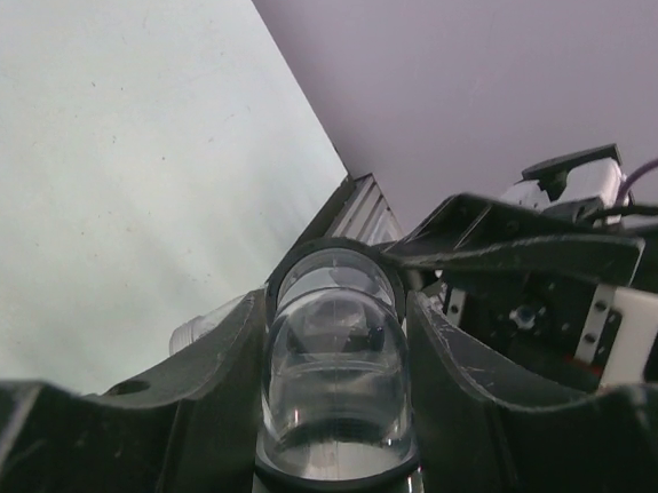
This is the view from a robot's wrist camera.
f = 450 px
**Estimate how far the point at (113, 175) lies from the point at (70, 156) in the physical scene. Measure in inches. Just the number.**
1.4

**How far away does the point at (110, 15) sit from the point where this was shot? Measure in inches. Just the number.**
17.3

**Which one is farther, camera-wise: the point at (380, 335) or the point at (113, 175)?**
point at (113, 175)

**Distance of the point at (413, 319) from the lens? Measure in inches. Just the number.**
4.9

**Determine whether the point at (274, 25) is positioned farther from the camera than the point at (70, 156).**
Yes.

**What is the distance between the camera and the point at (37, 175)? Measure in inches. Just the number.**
13.2

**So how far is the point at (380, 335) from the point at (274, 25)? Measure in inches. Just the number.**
28.4

